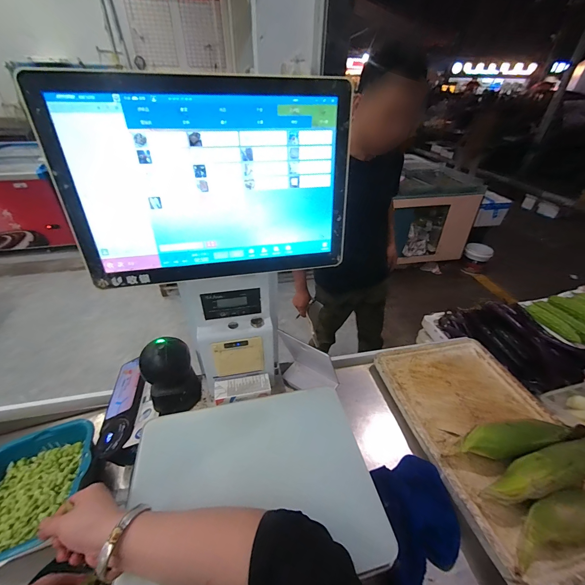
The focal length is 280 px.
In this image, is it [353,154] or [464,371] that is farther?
[353,154]

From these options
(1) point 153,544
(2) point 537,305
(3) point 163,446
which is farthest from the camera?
(2) point 537,305

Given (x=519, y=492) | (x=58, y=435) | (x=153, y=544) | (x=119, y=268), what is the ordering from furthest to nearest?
(x=58, y=435), (x=519, y=492), (x=119, y=268), (x=153, y=544)

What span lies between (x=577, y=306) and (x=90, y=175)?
6.034 feet

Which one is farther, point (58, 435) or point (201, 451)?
point (58, 435)

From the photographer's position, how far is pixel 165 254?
1.332 ft

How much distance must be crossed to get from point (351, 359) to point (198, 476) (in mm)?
539

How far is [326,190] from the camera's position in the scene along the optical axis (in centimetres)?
41.9

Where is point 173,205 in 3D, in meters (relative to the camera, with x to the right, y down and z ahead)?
(-0.159, -0.117, 0.382)

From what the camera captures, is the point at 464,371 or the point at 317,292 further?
the point at 317,292

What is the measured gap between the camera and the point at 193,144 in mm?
357

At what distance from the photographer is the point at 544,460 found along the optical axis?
21.58 inches

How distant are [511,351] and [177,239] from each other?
1.147 m

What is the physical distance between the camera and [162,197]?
1.232 ft

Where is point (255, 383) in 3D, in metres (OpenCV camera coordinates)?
(-0.075, 0.184, 0.565)

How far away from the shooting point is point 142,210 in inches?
14.83

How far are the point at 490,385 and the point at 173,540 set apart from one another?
845 mm

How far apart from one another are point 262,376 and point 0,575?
0.559 meters

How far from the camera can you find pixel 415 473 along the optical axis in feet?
1.952

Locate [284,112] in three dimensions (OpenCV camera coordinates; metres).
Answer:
(-0.011, -0.228, 0.363)

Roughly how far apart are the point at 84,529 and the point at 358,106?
1074 millimetres

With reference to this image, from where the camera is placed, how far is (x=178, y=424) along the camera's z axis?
473mm

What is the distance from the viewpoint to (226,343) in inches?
20.49
